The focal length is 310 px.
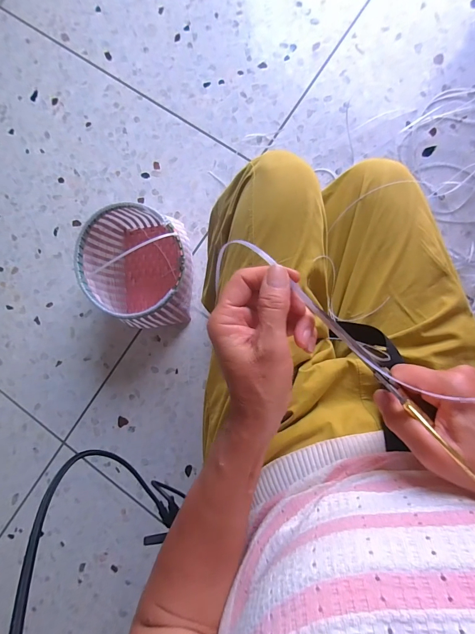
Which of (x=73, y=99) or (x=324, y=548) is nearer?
(x=324, y=548)

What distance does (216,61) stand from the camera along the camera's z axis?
828 millimetres

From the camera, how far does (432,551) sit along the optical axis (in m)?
0.175

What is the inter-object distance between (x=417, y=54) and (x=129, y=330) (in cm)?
101.2

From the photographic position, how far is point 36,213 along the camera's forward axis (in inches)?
34.07

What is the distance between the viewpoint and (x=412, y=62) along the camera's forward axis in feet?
2.553

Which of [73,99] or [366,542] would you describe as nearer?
[366,542]

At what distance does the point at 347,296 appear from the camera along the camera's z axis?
39.7cm

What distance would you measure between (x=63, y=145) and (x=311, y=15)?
2.454ft

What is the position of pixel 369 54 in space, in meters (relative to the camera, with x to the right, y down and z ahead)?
(0.335, -0.668, 0.790)

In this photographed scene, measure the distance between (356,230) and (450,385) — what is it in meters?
0.232

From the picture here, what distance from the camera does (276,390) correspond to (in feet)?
0.716

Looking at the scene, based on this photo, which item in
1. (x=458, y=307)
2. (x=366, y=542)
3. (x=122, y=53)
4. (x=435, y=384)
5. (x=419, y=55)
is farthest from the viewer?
(x=122, y=53)

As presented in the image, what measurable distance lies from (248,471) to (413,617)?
4.96 inches

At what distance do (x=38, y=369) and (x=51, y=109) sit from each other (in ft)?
2.391

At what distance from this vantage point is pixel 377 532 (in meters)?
0.190

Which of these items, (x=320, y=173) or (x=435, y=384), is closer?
(x=435, y=384)

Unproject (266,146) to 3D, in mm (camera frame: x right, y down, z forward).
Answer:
(75, -440, 801)

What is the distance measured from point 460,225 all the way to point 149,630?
3.018 feet

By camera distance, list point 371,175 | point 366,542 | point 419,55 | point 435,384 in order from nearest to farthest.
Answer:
point 366,542, point 435,384, point 371,175, point 419,55

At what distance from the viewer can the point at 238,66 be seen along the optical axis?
0.823m

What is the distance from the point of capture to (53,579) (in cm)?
84.4

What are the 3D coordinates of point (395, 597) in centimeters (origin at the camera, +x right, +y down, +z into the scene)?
(8.2, 14.6, 16.2)
